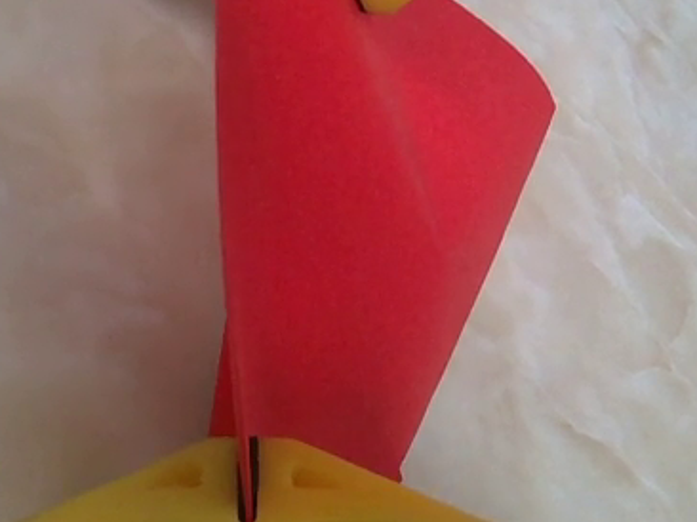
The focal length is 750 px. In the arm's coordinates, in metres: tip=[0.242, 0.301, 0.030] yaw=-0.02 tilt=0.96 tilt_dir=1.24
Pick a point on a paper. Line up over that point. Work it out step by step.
Paper: at (370, 206)
Going straight down, the gripper lands at: (187, 490)
Offset right in the picture ≈ 0.015 m
Offset up in the picture ≈ 0.037 m
Picture right, in the arm's axes = (cos(yaw), sin(yaw)) = (cos(-0.02), sin(-0.02)) = (1.000, -0.020)
Picture up, in the arm's axes = (-sin(yaw), cos(yaw)) = (0.020, 1.000)
Move = offset right · picture right + offset up · picture up = 0.015 · (1.000, -0.020) + 0.037 · (0.020, 1.000) = (0.016, 0.037) m
New position = tip + move = (0.242, 0.301) + (0.016, 0.037) = (0.258, 0.338) m
Distance to move = √(0.016² + 0.037²) = 0.040 m
Lined up already (within 0.02 m)? 0.040 ≥ 0.02, so no
